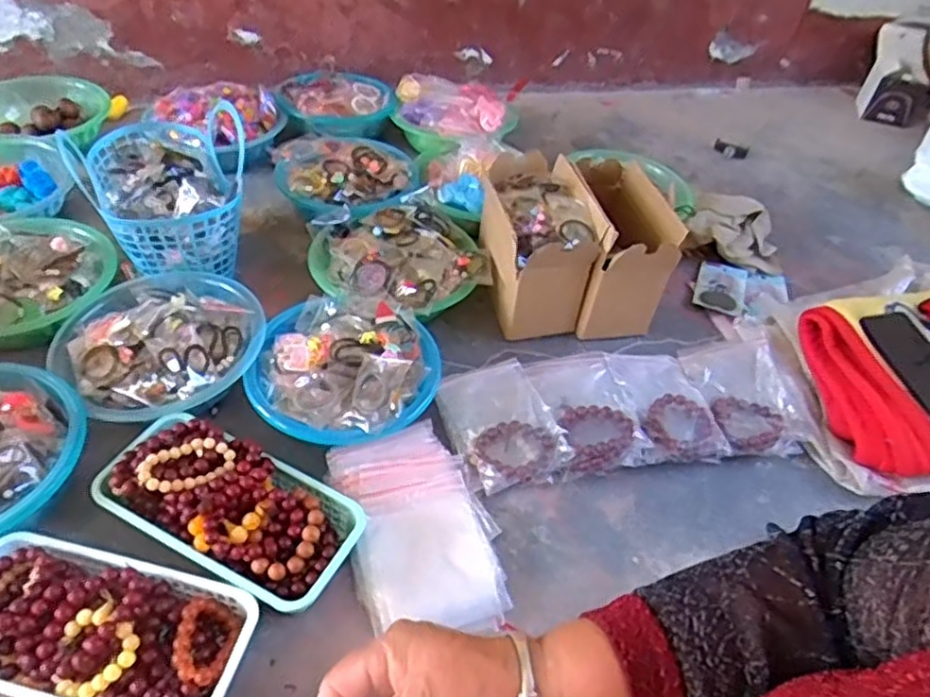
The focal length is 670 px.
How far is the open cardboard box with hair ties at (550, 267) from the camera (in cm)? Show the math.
Edges: (539, 151), (539, 338)
Physical span ~ 27.0 cm
Span in the image = 338 - 151 = 187 px
Depth = focal length * physical span / span in the image = 670 * 27.0 / 187 = 96.7 cm
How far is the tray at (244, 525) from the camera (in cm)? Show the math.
Edges: (127, 445), (338, 569)
Physical span ~ 25.0 cm
Span in the image = sqrt((338 - 127)**2 + (569 - 445)**2) = 245 px
Depth = focal length * physical span / span in the image = 670 * 25.0 / 245 = 68.4 cm
